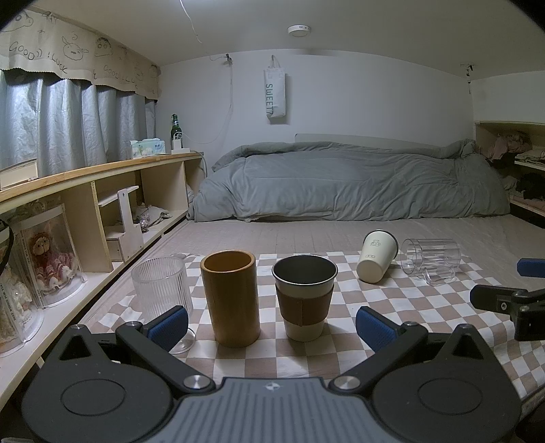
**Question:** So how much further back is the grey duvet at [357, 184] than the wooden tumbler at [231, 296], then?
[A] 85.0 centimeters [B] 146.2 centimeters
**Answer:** A

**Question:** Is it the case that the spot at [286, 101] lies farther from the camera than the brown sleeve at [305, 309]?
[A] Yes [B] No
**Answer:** A

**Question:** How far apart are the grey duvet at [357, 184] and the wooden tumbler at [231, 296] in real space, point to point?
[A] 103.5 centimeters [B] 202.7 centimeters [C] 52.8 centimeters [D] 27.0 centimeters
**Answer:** A

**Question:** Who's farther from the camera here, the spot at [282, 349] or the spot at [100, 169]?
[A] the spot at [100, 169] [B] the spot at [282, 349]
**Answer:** A

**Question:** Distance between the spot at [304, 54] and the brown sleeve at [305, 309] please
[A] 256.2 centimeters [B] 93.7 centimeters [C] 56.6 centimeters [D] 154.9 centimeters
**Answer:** D

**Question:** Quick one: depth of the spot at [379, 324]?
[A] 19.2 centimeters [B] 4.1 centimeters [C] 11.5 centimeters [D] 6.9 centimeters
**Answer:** C

